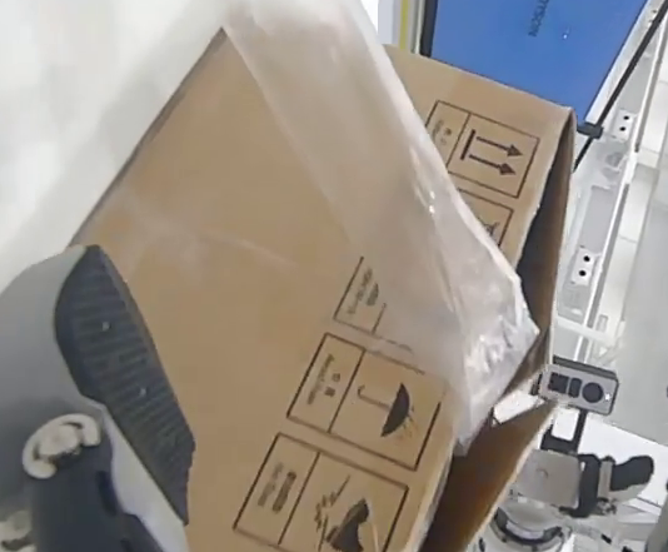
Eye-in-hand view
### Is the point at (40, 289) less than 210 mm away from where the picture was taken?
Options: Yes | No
Yes

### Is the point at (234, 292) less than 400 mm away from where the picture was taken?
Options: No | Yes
Yes

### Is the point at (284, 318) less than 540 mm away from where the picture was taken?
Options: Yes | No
Yes

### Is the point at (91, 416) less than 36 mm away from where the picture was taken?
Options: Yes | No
No

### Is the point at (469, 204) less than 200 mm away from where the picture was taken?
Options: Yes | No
No

